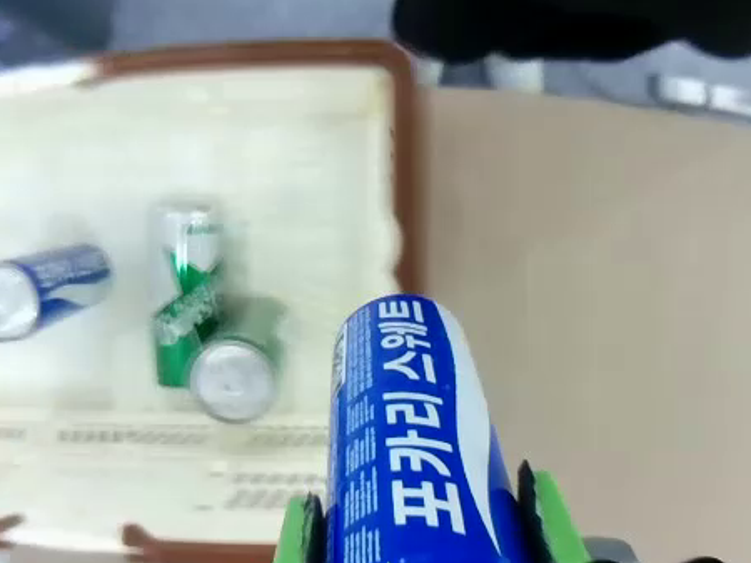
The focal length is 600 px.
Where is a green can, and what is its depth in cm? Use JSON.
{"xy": [236, 368], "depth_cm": 33.8}
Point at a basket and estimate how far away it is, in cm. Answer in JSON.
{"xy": [44, 440], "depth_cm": 41.5}
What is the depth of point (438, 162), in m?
0.436
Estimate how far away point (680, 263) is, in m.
0.464
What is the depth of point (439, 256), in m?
0.456
